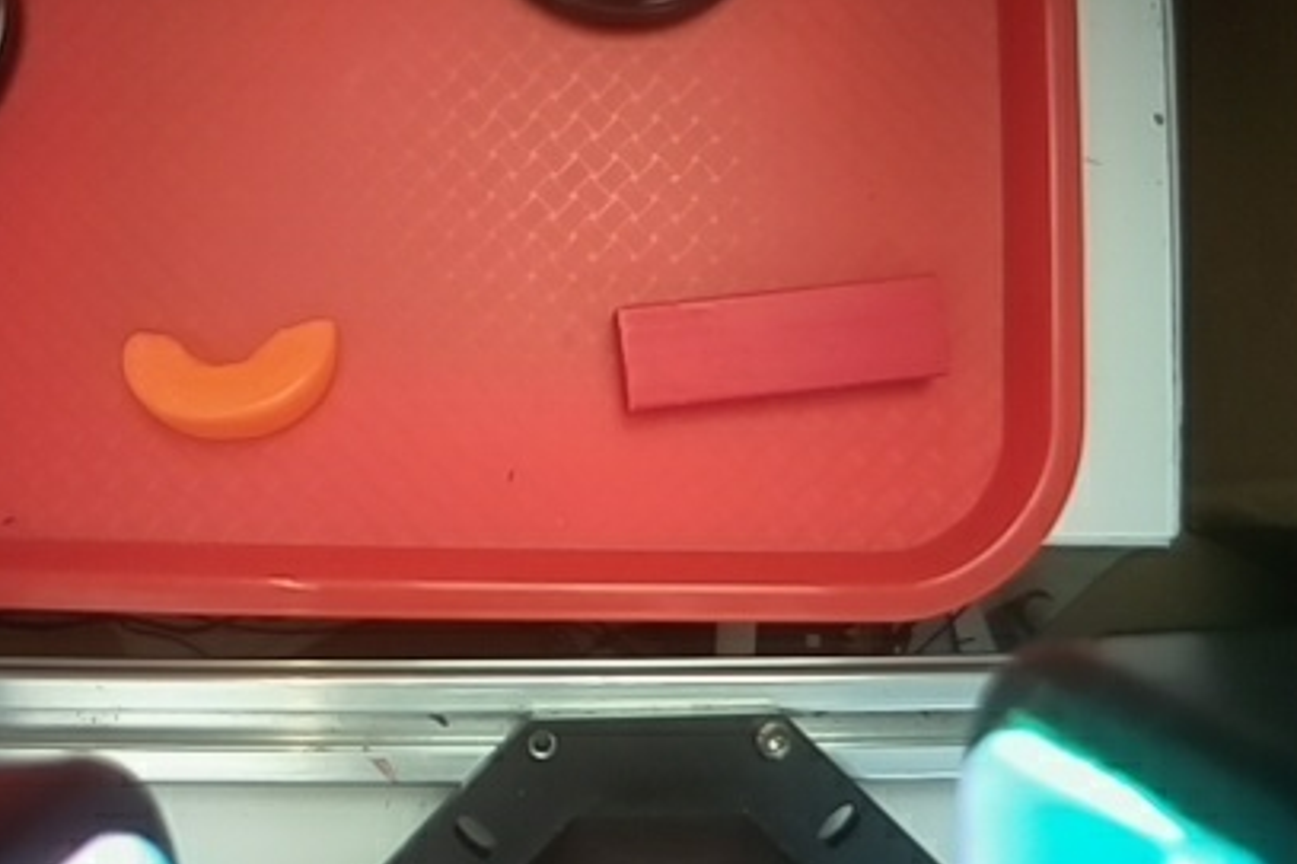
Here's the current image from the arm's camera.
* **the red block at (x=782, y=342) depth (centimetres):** 29
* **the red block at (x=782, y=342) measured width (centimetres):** 3
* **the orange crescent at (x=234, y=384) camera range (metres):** 0.28
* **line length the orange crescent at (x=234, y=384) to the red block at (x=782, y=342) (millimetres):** 149
